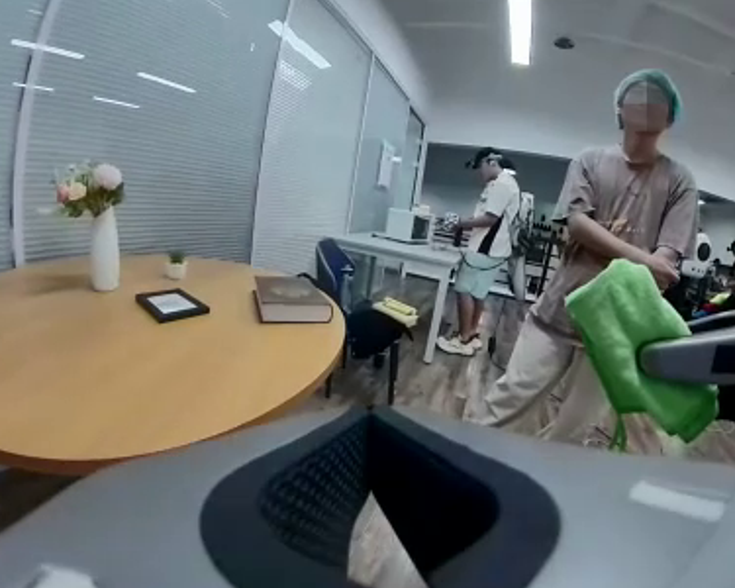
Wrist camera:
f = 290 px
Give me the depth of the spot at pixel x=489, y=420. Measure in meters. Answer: Approximately 1.093 m.
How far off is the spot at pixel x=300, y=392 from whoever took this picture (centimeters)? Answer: About 40.7 cm.
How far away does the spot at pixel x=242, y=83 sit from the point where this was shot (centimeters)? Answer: Estimated at 116.5 cm.
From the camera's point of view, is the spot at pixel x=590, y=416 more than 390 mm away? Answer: Yes
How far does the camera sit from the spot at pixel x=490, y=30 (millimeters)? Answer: 2333 mm from the camera.
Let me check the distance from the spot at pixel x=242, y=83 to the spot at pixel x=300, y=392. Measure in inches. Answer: They're about 57.9 in apart.
